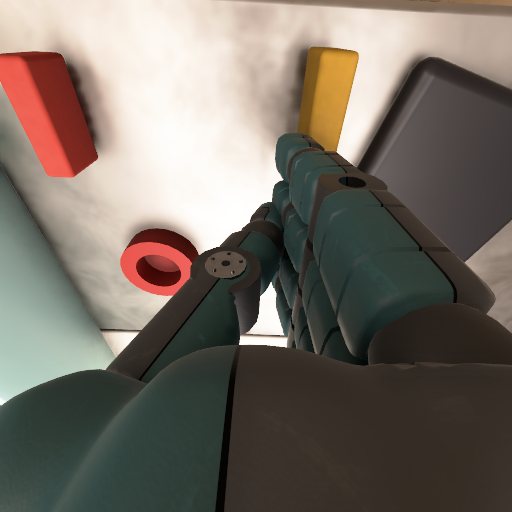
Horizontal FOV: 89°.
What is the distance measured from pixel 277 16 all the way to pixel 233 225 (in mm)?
164

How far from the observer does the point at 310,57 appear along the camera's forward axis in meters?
0.157

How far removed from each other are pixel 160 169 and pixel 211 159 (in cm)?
4.8

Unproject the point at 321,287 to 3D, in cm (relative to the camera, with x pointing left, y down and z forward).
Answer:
(-2.3, 1.1, 9.3)

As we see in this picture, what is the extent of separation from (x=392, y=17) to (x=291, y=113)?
0.265 feet

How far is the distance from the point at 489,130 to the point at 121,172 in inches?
11.56

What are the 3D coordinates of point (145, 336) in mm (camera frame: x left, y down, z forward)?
(37, 27, 86)

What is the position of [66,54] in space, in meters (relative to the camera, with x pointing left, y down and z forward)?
(0.131, -0.139, 0.179)

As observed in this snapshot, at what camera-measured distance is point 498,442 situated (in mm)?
29

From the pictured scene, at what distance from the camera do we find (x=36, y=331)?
0.269 metres

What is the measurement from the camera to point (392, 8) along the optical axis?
0.162m

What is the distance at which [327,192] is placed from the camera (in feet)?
0.292

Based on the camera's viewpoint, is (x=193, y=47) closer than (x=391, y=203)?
No

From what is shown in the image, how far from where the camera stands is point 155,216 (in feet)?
0.863

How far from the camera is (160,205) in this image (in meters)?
0.255

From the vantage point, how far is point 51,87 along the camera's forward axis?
0.530ft

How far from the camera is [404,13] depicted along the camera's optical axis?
16.3 centimetres

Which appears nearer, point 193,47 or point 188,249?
point 193,47

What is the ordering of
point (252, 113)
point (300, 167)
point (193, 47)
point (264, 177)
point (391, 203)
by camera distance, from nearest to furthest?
point (391, 203) → point (300, 167) → point (193, 47) → point (252, 113) → point (264, 177)

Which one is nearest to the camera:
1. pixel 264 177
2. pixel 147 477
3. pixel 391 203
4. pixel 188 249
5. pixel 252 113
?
pixel 147 477

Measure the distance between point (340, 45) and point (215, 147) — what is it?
0.113 m

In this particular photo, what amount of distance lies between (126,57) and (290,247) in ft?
0.582

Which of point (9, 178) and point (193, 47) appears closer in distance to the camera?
point (193, 47)
